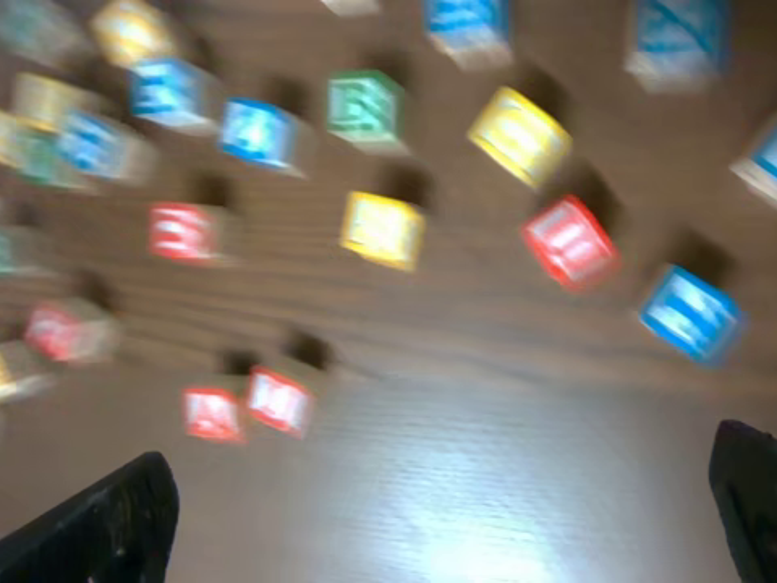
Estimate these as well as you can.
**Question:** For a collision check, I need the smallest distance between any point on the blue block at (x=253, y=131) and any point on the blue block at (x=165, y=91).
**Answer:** roughly 2.6 cm

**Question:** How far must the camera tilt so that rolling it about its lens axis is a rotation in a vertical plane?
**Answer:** roughly 71°

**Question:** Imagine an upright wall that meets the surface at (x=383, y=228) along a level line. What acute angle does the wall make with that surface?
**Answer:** roughly 88°

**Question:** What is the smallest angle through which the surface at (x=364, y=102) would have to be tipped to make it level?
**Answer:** roughly 1°

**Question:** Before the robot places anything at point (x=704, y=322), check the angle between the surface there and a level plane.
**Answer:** roughly 0°

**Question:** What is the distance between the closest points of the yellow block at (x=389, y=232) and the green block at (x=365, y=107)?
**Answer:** roughly 2.7 cm

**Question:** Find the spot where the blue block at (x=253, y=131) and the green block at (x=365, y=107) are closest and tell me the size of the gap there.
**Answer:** roughly 2.6 cm

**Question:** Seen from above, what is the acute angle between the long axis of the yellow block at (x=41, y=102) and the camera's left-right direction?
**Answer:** roughly 15°

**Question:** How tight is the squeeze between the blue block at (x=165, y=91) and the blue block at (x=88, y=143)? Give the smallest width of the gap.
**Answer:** roughly 2.2 cm

